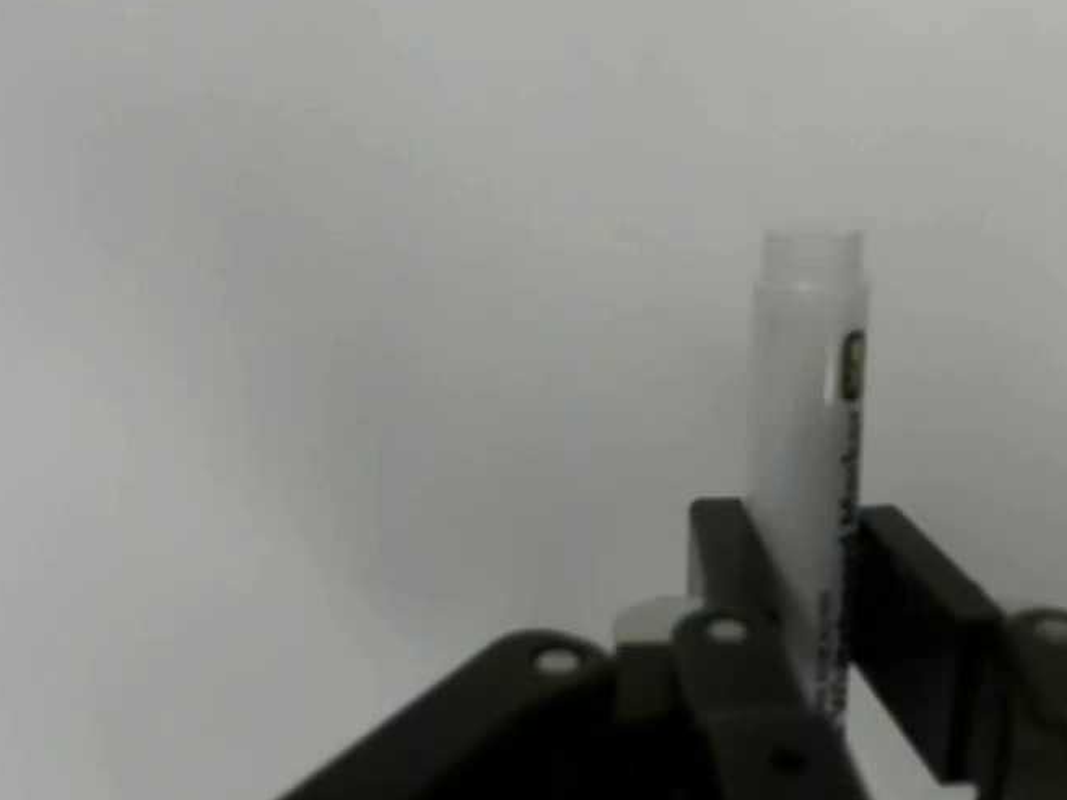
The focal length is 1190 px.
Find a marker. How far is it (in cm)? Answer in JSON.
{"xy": [804, 313], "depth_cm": 15.9}
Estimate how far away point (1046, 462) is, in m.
0.271
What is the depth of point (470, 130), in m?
0.274
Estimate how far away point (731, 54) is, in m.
0.263
